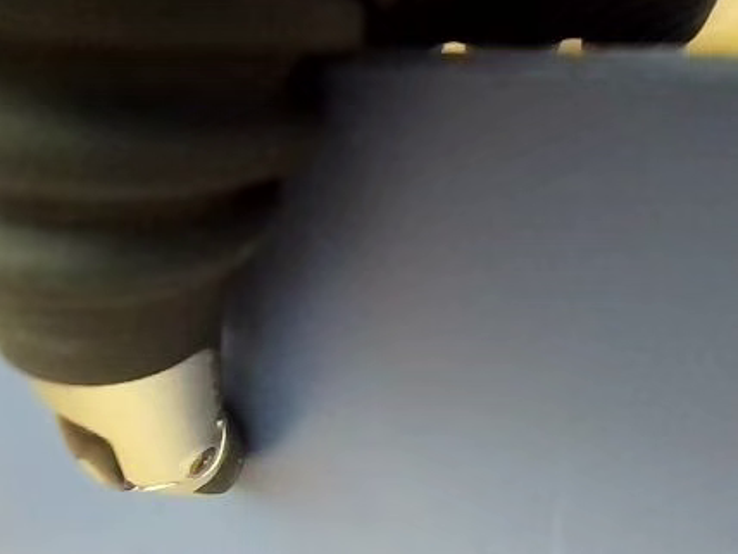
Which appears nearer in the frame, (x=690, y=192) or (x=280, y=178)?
(x=690, y=192)

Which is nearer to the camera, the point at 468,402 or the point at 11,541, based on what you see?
the point at 468,402

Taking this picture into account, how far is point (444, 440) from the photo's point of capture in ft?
0.286

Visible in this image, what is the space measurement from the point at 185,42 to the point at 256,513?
9.4 centimetres

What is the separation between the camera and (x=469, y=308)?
0.078m

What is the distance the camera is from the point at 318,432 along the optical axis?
99 millimetres

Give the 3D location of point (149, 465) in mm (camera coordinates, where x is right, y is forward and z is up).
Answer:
(-40, 99, -35)

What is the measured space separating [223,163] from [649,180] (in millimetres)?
50

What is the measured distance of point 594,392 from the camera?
0.073 meters

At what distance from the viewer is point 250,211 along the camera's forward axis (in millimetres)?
82

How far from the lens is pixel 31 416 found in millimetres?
146

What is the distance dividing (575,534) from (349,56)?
0.077 metres

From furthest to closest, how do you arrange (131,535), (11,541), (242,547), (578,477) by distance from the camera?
(11,541)
(131,535)
(242,547)
(578,477)

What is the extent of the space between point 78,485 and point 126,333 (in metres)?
0.094

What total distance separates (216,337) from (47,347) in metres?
0.027

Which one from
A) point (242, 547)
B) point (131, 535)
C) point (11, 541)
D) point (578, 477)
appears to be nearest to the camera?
point (578, 477)

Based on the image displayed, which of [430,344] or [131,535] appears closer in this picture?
[430,344]

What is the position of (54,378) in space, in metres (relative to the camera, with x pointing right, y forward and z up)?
(-0.049, 0.086, -0.016)

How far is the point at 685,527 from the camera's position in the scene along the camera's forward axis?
72 mm

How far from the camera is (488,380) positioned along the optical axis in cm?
8.0

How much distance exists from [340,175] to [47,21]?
41mm

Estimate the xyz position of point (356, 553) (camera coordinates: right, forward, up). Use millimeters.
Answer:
(-2, 103, -55)

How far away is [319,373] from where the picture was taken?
0.311 ft
